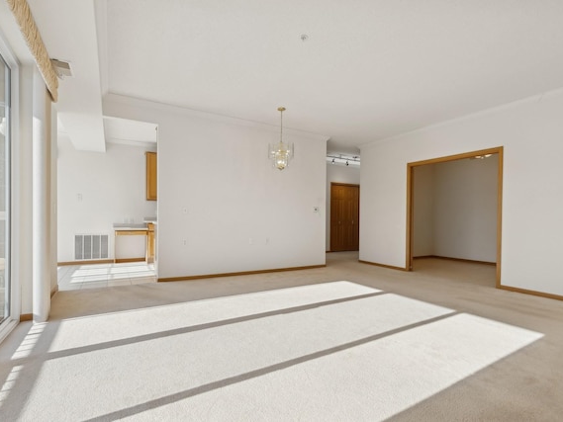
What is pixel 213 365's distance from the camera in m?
2.29

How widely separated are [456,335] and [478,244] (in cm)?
583

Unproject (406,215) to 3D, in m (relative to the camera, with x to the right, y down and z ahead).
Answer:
(2.55, 0.10, 6.46)

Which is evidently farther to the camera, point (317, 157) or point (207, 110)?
point (317, 157)

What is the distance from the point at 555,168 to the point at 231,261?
5.11m

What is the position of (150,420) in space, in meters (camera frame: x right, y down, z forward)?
(-0.70, 1.13, 1.66)

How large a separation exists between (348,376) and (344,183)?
8333 millimetres

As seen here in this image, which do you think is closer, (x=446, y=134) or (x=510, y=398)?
(x=510, y=398)

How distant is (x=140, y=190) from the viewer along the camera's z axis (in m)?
7.10

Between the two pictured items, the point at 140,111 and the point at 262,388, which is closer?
the point at 262,388

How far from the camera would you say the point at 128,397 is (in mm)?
1860

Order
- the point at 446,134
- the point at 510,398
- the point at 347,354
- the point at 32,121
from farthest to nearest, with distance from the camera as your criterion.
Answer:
the point at 446,134, the point at 32,121, the point at 347,354, the point at 510,398

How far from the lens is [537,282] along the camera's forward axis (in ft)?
14.9

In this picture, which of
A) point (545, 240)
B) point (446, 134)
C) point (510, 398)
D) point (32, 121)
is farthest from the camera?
point (446, 134)

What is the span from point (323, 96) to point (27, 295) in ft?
14.3

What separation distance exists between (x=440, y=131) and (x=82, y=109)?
5947 mm

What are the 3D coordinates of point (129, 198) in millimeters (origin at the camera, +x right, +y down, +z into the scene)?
(-3466, -292, 6981)

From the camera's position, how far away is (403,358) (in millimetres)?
2459

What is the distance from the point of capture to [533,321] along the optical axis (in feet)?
11.1

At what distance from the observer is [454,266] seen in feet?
23.7

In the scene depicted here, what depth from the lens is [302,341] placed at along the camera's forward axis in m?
2.74

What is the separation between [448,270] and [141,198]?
22.8 ft

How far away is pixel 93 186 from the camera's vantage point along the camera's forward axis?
664 cm
